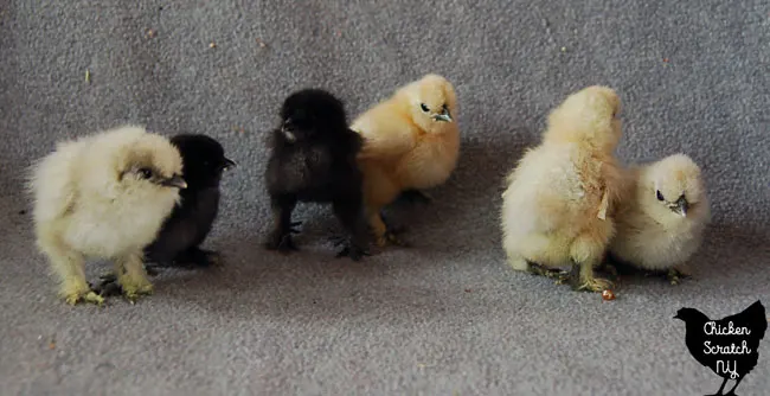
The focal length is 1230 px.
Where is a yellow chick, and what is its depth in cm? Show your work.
Position in the image: (568, 192)
Edges: (546, 273), (594, 85)
Size in the image = √((594 - 546)² + (273 - 85)²) = 194 px
Physical size ≈ 10.0 cm
Depth = focal length · physical size / size in the image = 1230 · 10.0 / 194 = 63.4 cm
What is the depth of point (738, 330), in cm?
59.1
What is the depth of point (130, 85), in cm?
73.5
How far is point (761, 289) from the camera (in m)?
0.654
